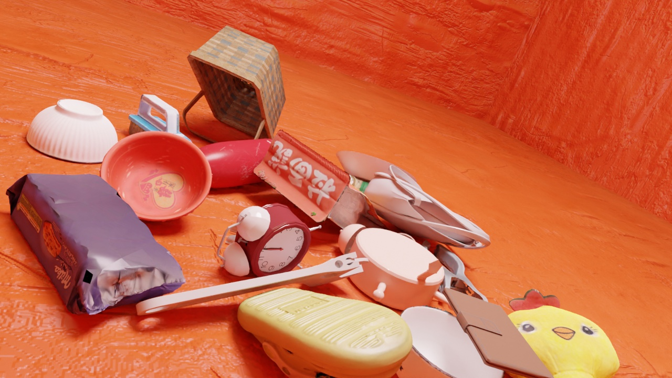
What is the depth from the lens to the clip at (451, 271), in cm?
75.3
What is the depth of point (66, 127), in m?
0.665
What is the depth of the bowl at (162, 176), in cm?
61.1
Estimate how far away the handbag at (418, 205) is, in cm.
79.6
